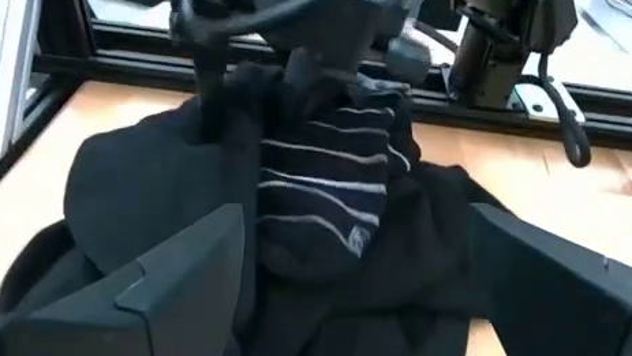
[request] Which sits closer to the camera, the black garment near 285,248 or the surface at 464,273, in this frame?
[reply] black garment near 285,248
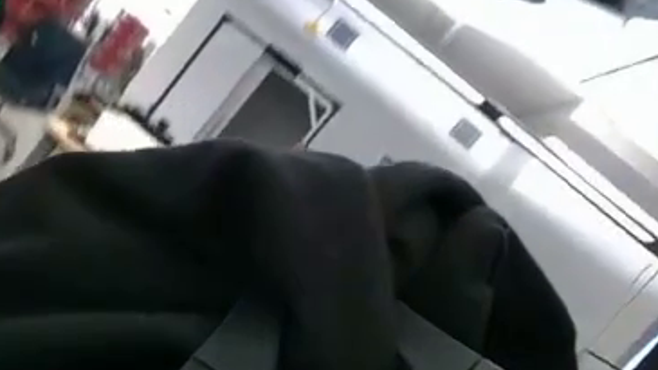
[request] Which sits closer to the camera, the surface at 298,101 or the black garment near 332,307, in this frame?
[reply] black garment near 332,307
